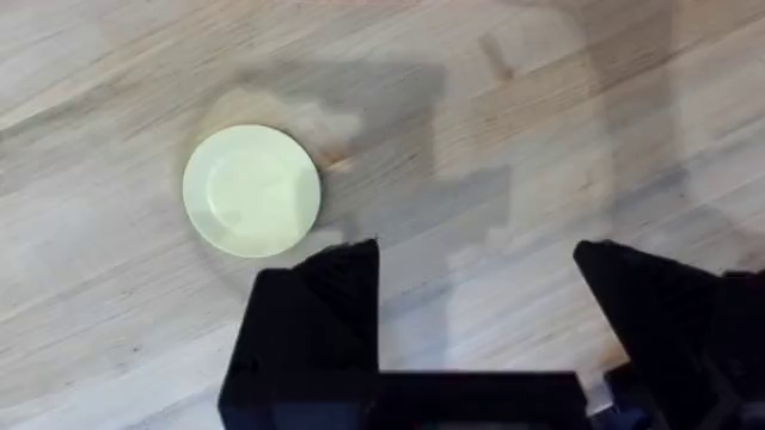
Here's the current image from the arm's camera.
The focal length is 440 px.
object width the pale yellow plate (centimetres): 11.7
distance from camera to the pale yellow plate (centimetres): 37.7
